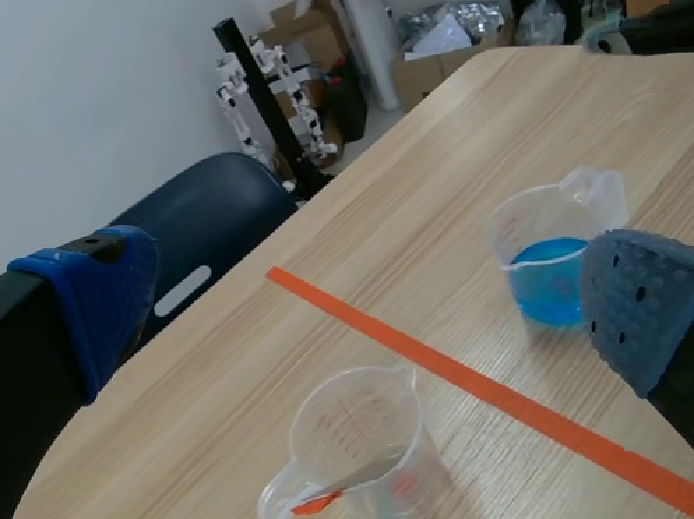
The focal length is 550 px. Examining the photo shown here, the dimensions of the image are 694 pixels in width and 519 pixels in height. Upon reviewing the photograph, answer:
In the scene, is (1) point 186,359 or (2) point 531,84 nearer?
(1) point 186,359

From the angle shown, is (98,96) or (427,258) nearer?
(427,258)

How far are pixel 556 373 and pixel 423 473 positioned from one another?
0.475 ft

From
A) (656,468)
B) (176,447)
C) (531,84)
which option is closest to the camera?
(656,468)

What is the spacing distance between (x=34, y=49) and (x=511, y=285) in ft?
4.397

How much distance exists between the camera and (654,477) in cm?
35.0

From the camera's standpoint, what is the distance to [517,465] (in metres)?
0.387

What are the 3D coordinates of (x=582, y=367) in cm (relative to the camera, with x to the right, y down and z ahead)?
(17.8, 8.2, 42.5)

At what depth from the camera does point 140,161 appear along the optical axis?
5.080 feet

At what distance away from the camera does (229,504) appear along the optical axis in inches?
17.75

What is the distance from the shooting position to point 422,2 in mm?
2426

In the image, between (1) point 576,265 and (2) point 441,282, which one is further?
(2) point 441,282

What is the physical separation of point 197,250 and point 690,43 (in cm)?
67.5

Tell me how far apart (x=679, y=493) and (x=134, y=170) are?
1480 mm

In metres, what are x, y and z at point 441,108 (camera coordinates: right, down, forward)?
(0.140, -0.224, 0.821)

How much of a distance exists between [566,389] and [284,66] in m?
1.866

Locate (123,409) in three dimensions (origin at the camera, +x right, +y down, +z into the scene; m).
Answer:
(-0.247, 0.166, 0.592)

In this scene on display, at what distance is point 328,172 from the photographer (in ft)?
7.462

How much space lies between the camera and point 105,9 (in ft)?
5.064

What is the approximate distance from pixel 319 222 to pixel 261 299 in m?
0.137

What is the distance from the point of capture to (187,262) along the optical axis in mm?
819

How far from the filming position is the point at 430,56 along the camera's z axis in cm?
218.0

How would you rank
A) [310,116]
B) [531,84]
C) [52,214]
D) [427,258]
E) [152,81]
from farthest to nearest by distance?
[310,116]
[152,81]
[52,214]
[531,84]
[427,258]
